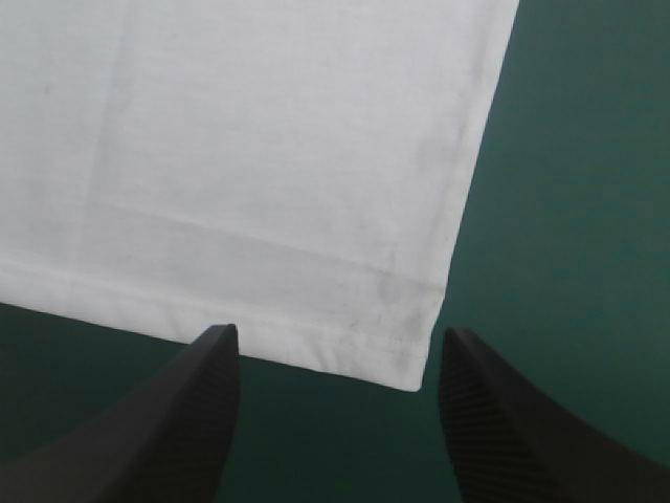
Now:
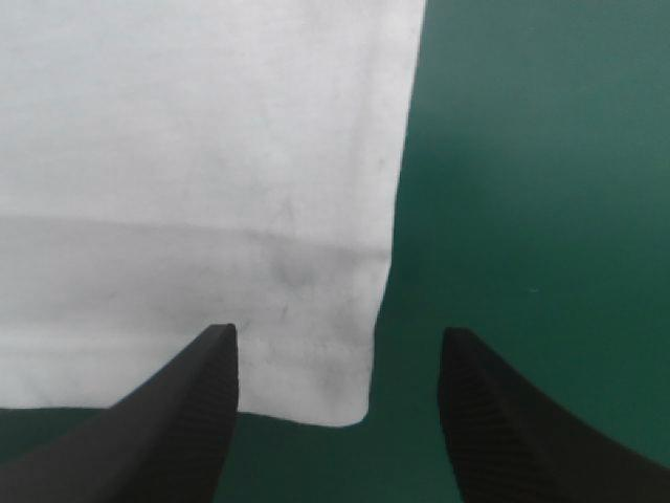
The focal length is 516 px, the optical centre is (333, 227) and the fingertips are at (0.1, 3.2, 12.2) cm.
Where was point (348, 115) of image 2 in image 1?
[431, 212]
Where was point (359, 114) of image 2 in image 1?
[437, 212]
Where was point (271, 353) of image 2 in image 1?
[368, 341]
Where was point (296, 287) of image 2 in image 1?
[389, 304]
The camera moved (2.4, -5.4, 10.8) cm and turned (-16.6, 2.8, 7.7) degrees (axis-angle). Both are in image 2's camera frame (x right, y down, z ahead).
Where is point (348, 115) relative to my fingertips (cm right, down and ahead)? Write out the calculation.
Same point in image 1: (431, 212)
Lens distortion: small
With the camera's turn undone = (431, 212) rotated by (16.6, -2.8, -7.7) degrees = (396, 46)
Parallax in y = 46 - 115 = -69 px
Pixels from centre = 46 - 227 = -181 px
Depth = (focal length * move down - pixels from centre * move ahead) / parallax = (516 * (-5.4) - (-181) * 10.8) / (-69) = (-2786.4 - (-1954.8)) / (-69) = -831.6 / (-69) = 12.1 cm
Right of the camera = (x - centre x) * depth / focal length = (348 - 333) * 12.1 / 516 = 0.4 cm
Down from the camera = (y - centre y) * depth / focal length = (115 - 227) * 12.1 / 516 = -2.6 cm
From the fingertips = (right, down, depth) - fingertips = (0.4, -2.6, 12.1) - (0.1, 3.2, 12.2) = (0.3, -5.8, -0.1) cm
Between the fingers? no
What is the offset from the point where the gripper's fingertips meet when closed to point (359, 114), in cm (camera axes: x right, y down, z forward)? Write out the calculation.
Same point in image 1: (437, 212)
Lens distortion: small
With the camera's turn undone = (437, 212) rotated by (16.6, -2.8, -7.7) degrees = (402, 45)
Parallax in y = 45 - 114 = -69 px
Pixels from centre = 45 - 227 = -182 px
Depth = (focal length * move down - pixels from centre * move ahead) / parallax = (516 * (-5.4) - (-182) * 10.8) / (-69) = (-2786.4 - (-1965.6)) / (-69) = -820.8 / (-69) = 11.9 cm
Right of the camera = (x - centre x) * depth / focal length = (359 - 333) * 11.9 / 516 = 0.6 cm
Down from the camera = (y - centre y) * depth / focal length = (114 - 227) * 11.9 / 516 = -2.6 cm
From the fingertips = (right, down, depth) - fingertips = (0.6, -2.6, 11.9) - (0.1, 3.2, 12.2) = (0.5, -5.8, -0.3) cm
Between the fingers? no
